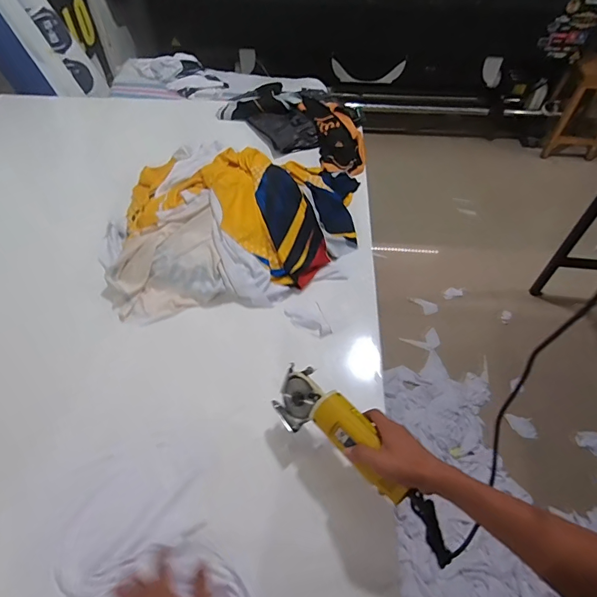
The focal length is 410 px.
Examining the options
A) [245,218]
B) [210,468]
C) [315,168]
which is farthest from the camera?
[315,168]

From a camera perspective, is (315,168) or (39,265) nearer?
(315,168)

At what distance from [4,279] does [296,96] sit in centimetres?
122.9

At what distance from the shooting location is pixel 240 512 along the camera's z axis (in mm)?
632

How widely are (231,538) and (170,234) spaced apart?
0.611 meters

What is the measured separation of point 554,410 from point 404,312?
2.326 ft

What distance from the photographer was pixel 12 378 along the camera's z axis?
1.383 metres

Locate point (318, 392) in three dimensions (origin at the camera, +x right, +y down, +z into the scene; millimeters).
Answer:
(31, 149, 659)

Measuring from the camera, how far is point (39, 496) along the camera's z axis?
63.4cm

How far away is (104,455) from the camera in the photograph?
0.682 m

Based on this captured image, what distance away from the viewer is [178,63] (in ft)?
5.173

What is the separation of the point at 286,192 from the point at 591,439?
1.533 m

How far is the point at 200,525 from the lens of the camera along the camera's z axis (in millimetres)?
618

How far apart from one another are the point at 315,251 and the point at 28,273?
1249mm

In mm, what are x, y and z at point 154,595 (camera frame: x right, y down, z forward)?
(-188, 390, 544)

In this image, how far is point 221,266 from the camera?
2.881 ft

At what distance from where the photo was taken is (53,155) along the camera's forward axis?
1.638 meters

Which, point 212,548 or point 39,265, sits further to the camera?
point 39,265

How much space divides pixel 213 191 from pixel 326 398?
0.548 metres

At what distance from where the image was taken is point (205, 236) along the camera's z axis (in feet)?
2.955

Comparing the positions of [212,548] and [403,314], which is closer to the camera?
[212,548]

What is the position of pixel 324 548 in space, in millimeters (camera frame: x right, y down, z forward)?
(38, 366, 605)

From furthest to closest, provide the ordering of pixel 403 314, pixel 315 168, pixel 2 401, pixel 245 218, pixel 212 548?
pixel 403 314, pixel 2 401, pixel 315 168, pixel 245 218, pixel 212 548
